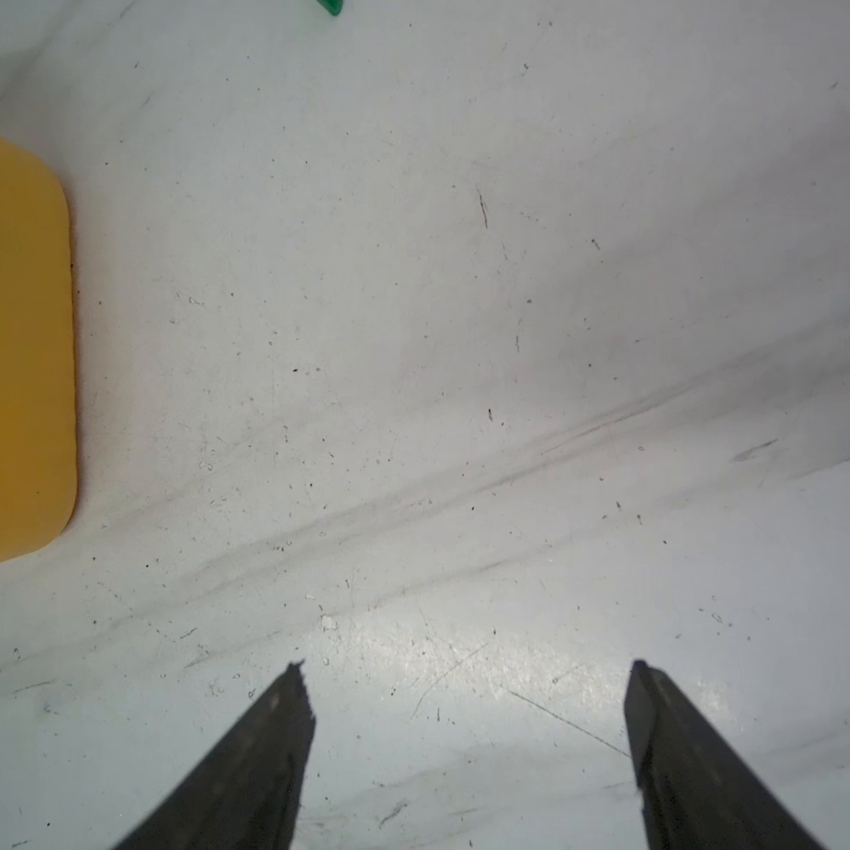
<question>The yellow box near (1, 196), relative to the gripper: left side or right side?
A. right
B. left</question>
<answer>B</answer>
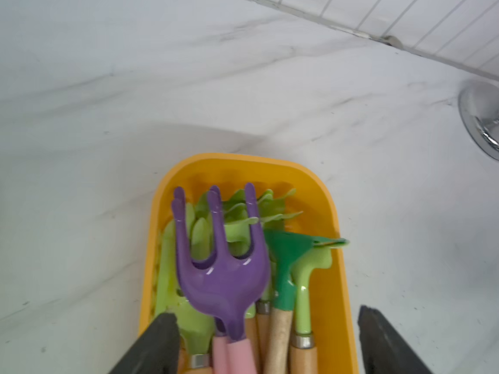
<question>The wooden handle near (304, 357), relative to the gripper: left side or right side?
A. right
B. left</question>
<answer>A</answer>
